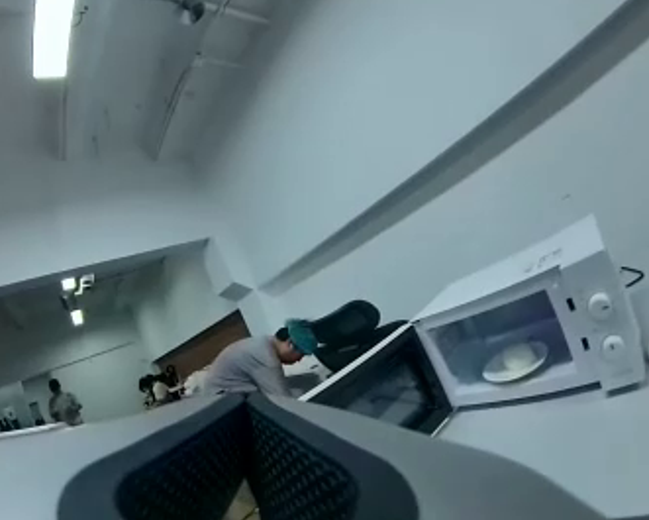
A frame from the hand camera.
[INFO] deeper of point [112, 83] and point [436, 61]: Point [112, 83].
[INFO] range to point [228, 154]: 2.45 m.
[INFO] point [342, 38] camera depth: 1.53 m.
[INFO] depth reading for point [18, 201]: 1.53 m.
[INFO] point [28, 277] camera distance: 1.47 m.
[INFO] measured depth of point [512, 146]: 1.33 m.
